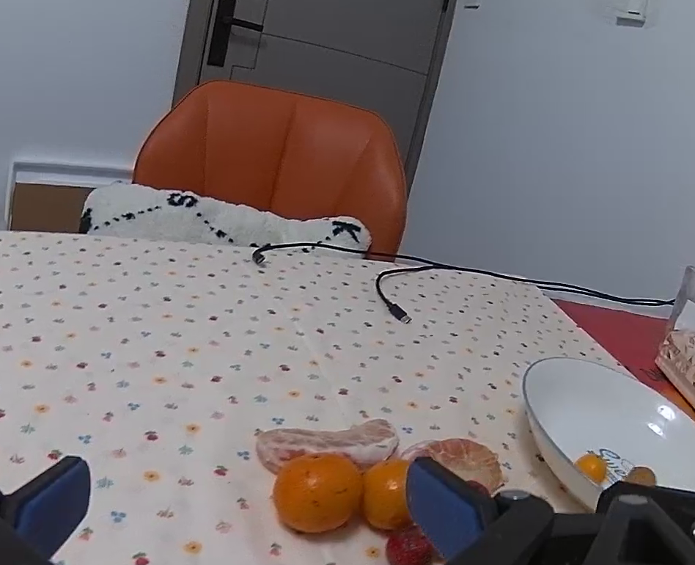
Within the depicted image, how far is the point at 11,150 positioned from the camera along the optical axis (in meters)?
1.441

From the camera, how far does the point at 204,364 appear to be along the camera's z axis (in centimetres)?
36.0

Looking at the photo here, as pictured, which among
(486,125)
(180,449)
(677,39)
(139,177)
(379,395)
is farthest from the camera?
(486,125)

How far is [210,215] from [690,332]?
721 millimetres

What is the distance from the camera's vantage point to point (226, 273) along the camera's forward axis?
0.513m

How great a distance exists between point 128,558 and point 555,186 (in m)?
1.354

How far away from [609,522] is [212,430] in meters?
0.253

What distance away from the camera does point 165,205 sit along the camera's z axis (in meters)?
0.830

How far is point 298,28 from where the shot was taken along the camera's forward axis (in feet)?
5.329

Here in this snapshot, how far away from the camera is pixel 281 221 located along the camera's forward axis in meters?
0.899

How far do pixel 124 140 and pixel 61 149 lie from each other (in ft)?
0.679

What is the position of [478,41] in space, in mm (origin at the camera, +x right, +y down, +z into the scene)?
(452, -787, 1640)

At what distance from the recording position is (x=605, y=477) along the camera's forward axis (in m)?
0.327

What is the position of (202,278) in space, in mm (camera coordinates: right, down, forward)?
(-132, -5, 489)

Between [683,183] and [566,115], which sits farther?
[566,115]

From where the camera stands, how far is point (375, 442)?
302 mm

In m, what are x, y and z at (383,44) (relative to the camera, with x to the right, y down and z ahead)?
(0.146, -0.812, 1.747)

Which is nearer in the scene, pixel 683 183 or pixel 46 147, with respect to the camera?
pixel 683 183

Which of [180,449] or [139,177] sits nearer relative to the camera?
[180,449]

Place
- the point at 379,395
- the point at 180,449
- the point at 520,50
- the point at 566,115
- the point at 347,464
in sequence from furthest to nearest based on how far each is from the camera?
the point at 520,50, the point at 566,115, the point at 379,395, the point at 180,449, the point at 347,464

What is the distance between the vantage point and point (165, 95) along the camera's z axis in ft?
5.169

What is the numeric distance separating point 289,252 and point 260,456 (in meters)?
0.352

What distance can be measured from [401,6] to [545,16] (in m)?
0.548
